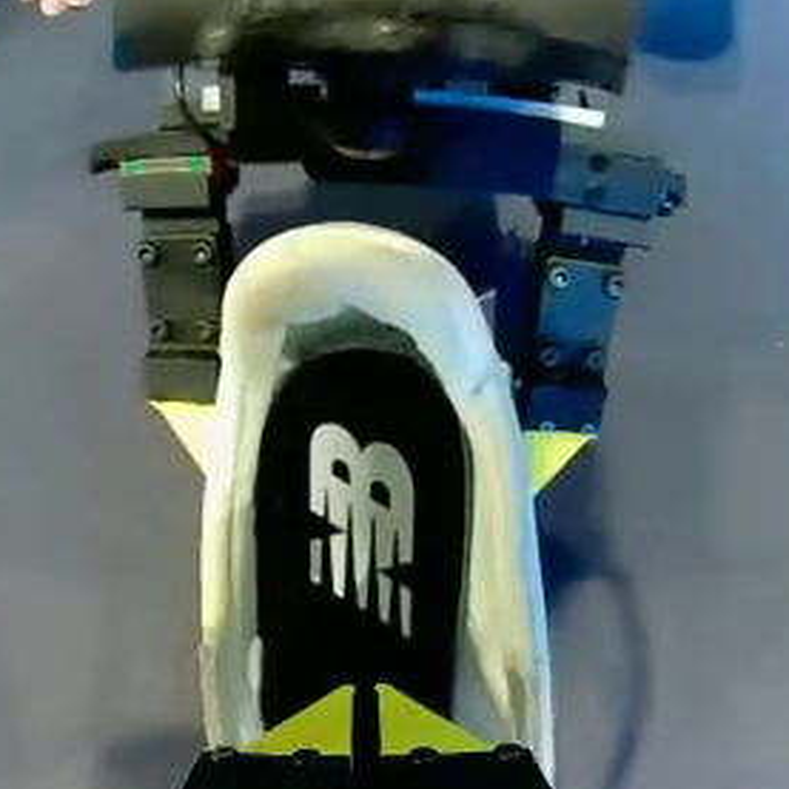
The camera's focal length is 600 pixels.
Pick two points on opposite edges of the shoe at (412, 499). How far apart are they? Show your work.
Physical size ≈ 6.9 cm
Edges: (204, 505), (532, 497)
Size in pixels = √((532 - 204)² + (505 - 497)²) = 328 px
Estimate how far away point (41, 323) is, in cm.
21.4
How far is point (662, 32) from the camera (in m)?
0.207
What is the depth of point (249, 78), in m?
0.111
